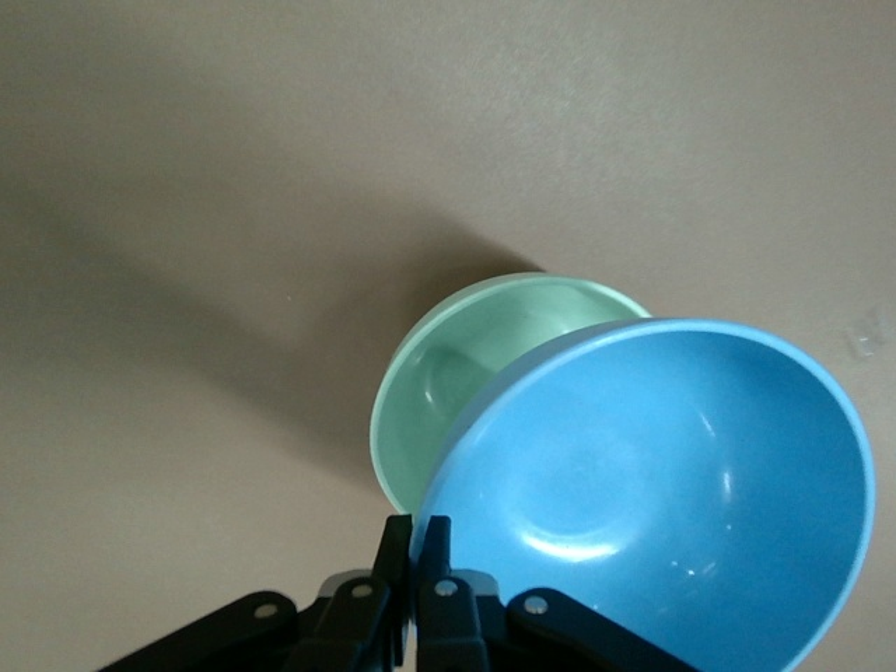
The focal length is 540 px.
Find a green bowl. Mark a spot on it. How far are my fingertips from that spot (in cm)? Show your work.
Where the fingertips would meet: pixel (418, 547), depth ≈ 16.4 cm
Green bowl: pixel (499, 318), depth ≈ 25.0 cm
Forward = object depth - fingertip depth = 25.0 - 16.4 = 8.6 cm
Right of the fingertips ≈ 3.2 cm
Down from the fingertips ≈ -7.3 cm
Total distance = sqrt(forward^2 + right^2 + down^2) = sqrt(8.6^2 + 3.2^2 + (-7.3)^2) = 11.7 cm
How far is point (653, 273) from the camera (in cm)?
26.7
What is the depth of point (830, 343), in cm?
30.4
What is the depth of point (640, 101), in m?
0.234
